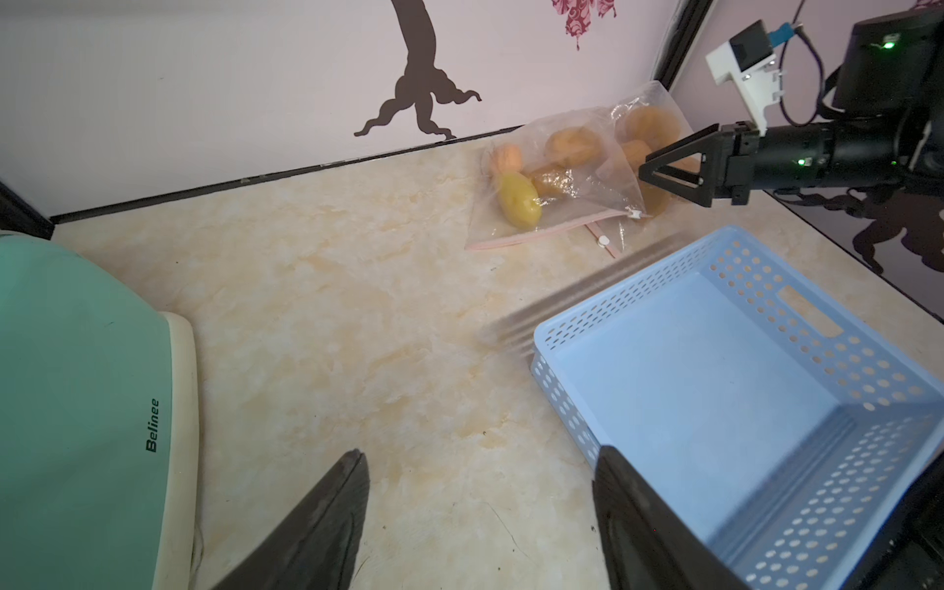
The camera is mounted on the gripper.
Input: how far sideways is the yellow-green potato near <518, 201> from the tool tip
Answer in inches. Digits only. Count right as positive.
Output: 2.4
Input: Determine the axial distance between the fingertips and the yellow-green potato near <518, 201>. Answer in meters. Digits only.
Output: 0.414
